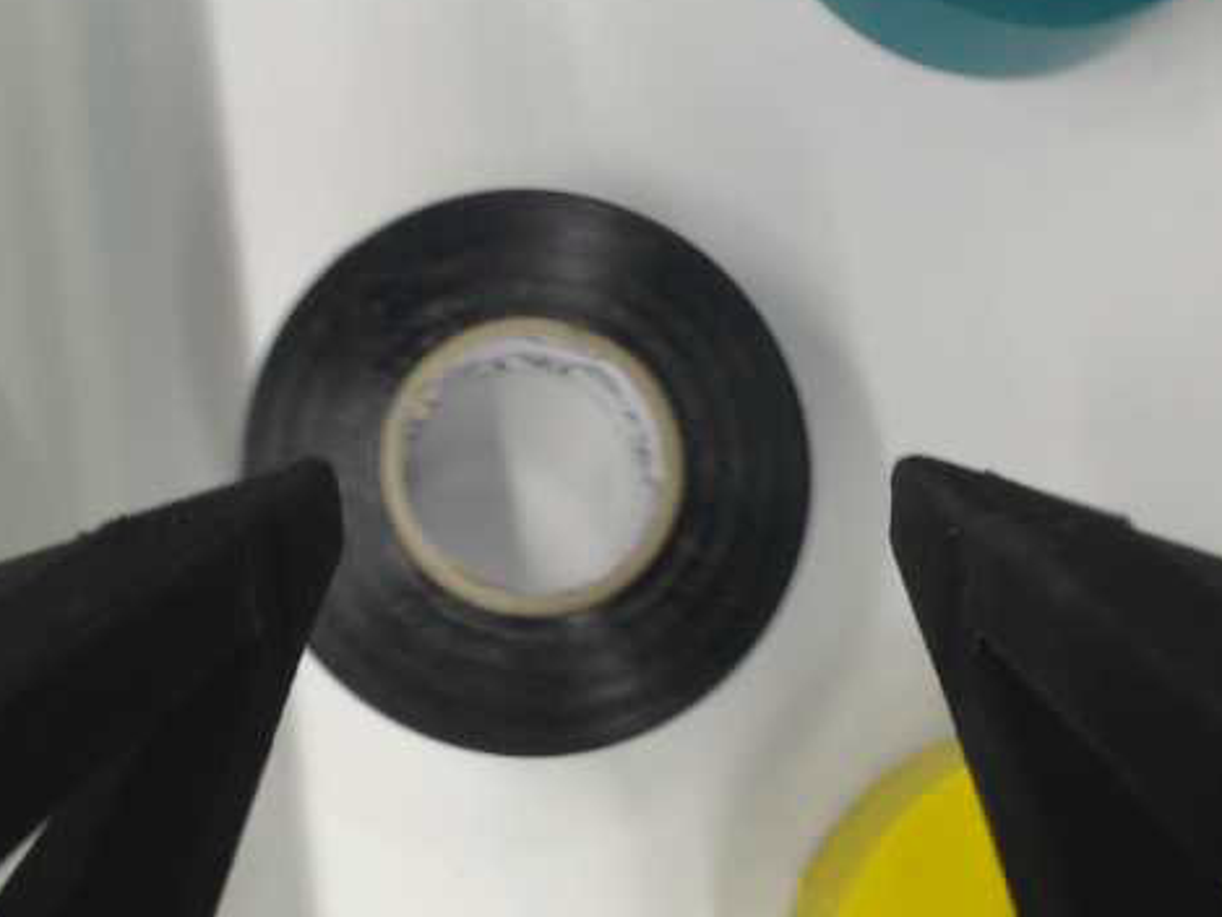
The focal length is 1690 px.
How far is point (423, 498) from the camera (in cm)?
22.7
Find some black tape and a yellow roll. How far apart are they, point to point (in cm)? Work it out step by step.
Black tape: pixel (478, 678), depth ≈ 20.5 cm
Yellow roll: pixel (905, 902), depth ≈ 21.0 cm
Difference in the image plane ≈ 6.0 cm
Depth difference = 21.0 − 20.5 = 0.5 cm
Total distance = √(difference in the image plane² + depth difference²) = √(6.0² + 0.5²) = 6.0 cm
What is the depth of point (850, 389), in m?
0.240
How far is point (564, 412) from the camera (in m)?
0.233
